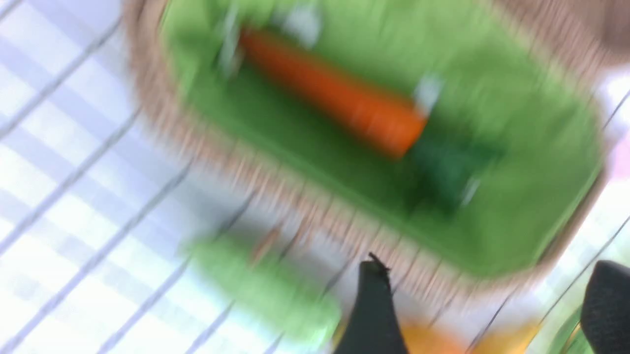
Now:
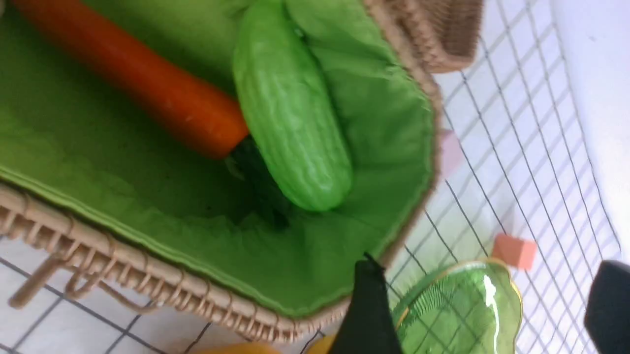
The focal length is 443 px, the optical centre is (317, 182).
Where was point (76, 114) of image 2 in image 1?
[289, 119]
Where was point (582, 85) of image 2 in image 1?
out of view
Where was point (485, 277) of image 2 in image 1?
out of view
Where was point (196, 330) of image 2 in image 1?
hidden
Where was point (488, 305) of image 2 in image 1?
out of view
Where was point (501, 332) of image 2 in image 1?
out of view
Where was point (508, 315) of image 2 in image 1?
out of view
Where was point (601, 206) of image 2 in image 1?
out of view
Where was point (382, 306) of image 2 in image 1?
on the gripper
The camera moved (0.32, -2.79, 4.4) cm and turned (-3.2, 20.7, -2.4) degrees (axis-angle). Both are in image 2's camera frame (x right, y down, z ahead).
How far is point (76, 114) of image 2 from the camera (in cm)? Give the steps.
Same point in image 1: (289, 119)
Lens distortion: small
Corrected for the turn = (289, 119) rotated by (3.2, -20.7, 2.4) degrees = (119, 81)
Parallax in x = 119 - 76 = 43 px
Pixels from centre = 119 - 317 = -198 px
Depth = (focal length * move right - pixels from centre * move ahead) / parallax = (443 * 0.32 - (-198) * 4.4) / 43 = (141.76 - (-871.2)) / 43 = 1012.96 / 43 = 23.6 cm
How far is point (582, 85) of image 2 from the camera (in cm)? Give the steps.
Same point in image 1: out of view, so can't triangulate
Depth by eye ~ 53.8 cm
